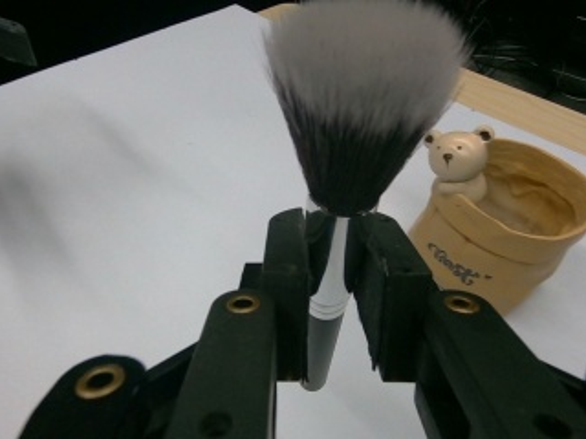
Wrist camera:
**Question:** So how much further back is the spot at x=195, y=44 than the spot at x=585, y=280, then, in centimetres? Round it. Return JSON.
**Answer:** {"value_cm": 26}

**Question:** How much distance separates the camera from the spot at x=508, y=132, in centimetres? Round it. Return JSON.
**Answer:** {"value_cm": 36}

**Question:** What's the spatial distance between the spot at x=508, y=132 and the spot at x=195, y=44, in centimetres? Round it. Return JSON.
**Answer:** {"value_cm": 38}

**Question:** Order the spot at x=341, y=403 and the spot at x=504, y=101 by distance to the camera: which is closest? Return JSON.
**Answer:** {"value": "spot at x=341, y=403"}

